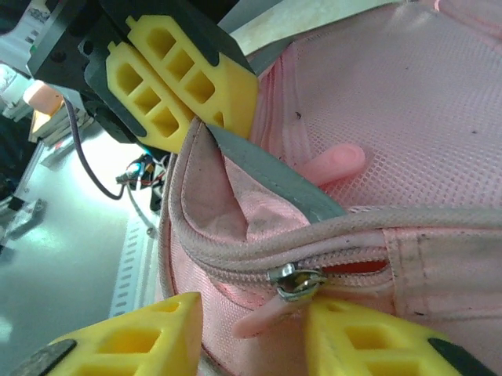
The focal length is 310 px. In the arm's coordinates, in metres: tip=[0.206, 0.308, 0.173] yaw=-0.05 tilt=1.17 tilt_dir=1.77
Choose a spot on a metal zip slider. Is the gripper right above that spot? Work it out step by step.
Metal zip slider: at (296, 282)
Where the gripper would land: (253, 307)
Offset right in the picture ≈ 0.020 m
Offset up in the picture ≈ -0.001 m
Picture right, in the arm's axes = (cos(yaw), sin(yaw)) = (cos(-0.05), sin(-0.05)) = (0.999, -0.050)
Picture up, in the arm's axes = (-sin(yaw), cos(yaw)) = (0.050, 0.999)
Move = offset right · picture right + offset up · picture up = 0.020 · (0.999, -0.050) + (-0.001) · (0.050, 0.999) = (0.020, -0.002) m
Target = tip + move = (0.206, 0.308) + (0.020, -0.002) = (0.226, 0.306) m
Length of the move = √(0.020² + (-0.002)²) = 0.02010 m
Lined up (within 0.02 m)? 0.02010 ≥ 0.02, so no
